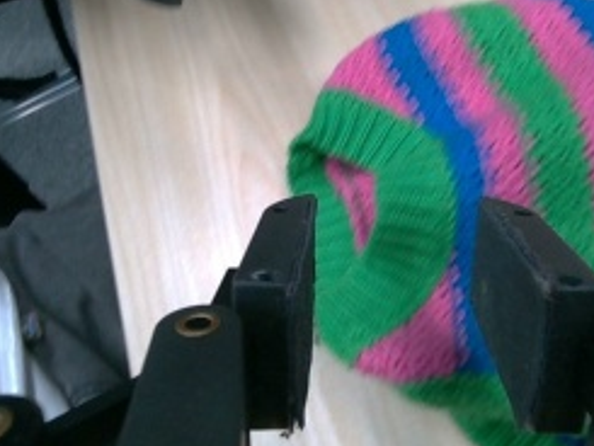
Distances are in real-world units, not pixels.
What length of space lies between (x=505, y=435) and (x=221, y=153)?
15.4cm

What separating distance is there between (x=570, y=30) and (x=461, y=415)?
126 millimetres

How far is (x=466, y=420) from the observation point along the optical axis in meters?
0.151

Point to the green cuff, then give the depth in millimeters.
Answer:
[401, 236], 153 millimeters

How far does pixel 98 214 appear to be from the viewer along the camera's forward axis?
14.65 inches

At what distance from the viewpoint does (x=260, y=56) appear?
24.7cm

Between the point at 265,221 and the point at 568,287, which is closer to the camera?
the point at 568,287

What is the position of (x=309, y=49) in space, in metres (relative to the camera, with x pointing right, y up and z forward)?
(0.006, 0.080, 0.238)

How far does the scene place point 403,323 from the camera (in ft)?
0.492

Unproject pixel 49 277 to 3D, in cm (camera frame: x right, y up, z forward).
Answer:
(-15.9, -3.5, 35.7)

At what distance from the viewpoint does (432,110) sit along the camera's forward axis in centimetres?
17.1

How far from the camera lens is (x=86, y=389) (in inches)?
12.41

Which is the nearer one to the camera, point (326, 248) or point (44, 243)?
point (326, 248)

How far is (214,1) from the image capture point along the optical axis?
0.897ft

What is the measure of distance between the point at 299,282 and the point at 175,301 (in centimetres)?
14.5

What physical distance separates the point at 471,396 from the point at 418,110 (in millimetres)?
91

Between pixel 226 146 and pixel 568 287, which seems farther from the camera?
pixel 226 146

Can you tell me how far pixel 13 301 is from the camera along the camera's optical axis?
33.6 cm
